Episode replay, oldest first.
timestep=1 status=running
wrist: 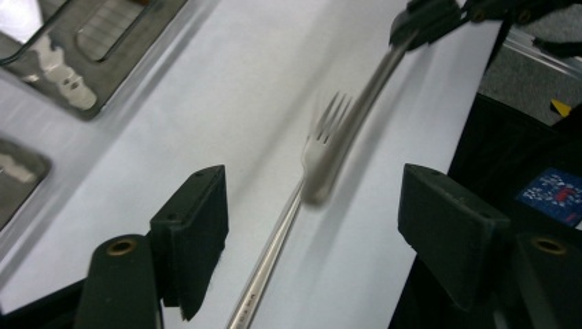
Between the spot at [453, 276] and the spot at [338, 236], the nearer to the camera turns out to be the spot at [453, 276].
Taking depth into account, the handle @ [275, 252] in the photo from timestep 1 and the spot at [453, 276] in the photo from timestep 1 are 14.9 cm apart.
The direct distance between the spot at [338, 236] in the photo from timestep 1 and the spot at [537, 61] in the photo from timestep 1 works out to 125.5 cm.
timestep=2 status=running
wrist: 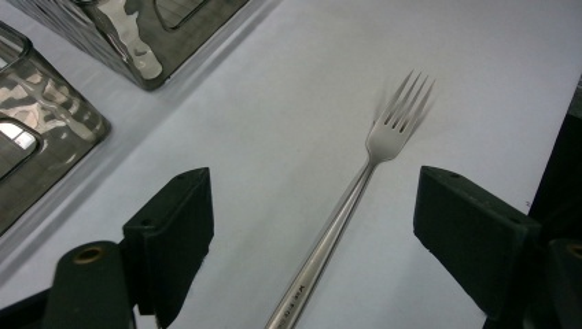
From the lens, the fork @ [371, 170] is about 19.9 cm away.
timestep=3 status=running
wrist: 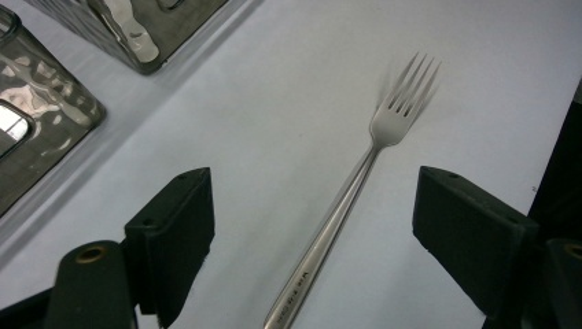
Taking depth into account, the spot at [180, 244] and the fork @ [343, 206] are 12.5 cm apart.
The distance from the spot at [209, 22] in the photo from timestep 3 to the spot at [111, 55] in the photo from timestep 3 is 7.7 cm.
